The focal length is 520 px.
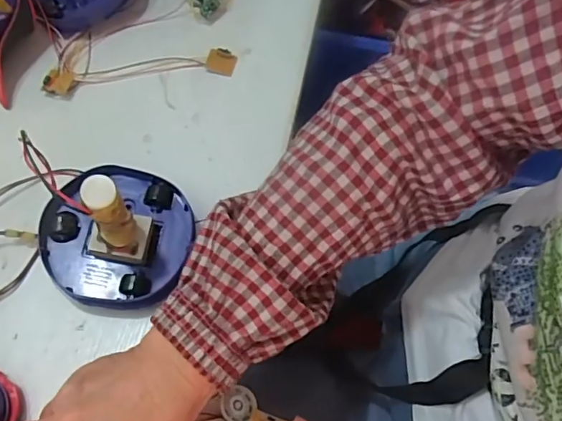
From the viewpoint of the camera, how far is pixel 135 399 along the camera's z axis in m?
0.28

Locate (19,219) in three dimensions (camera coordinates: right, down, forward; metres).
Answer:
(-0.208, 0.007, 0.397)

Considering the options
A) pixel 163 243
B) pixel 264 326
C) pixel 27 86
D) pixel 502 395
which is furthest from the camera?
pixel 27 86

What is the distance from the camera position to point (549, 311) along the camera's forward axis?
278 millimetres

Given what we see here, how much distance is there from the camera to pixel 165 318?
29.7 centimetres

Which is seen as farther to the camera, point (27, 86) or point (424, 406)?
point (27, 86)

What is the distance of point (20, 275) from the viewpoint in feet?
1.23

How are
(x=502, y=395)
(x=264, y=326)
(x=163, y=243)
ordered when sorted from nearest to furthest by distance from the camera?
(x=264, y=326) → (x=502, y=395) → (x=163, y=243)

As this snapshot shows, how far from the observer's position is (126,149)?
1.421ft

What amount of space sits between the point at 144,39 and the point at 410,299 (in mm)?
329

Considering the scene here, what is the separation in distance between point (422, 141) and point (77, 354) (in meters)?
0.27

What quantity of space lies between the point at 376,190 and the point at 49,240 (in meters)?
0.23

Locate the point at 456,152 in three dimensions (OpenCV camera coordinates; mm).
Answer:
(94, -30, 302)

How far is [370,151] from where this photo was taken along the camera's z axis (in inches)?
11.96

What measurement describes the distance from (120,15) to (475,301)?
38.6cm

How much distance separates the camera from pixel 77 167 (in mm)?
423

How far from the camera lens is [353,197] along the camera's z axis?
0.30 m

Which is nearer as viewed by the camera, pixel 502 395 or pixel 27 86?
pixel 502 395

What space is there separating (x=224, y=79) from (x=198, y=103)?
3.3 cm

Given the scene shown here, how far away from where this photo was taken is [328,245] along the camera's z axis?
1.013 ft

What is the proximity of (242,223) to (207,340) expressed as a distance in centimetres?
7.3

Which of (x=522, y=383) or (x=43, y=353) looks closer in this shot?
(x=522, y=383)

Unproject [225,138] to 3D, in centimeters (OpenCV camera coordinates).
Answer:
(-4.8, -5.9, 44.6)
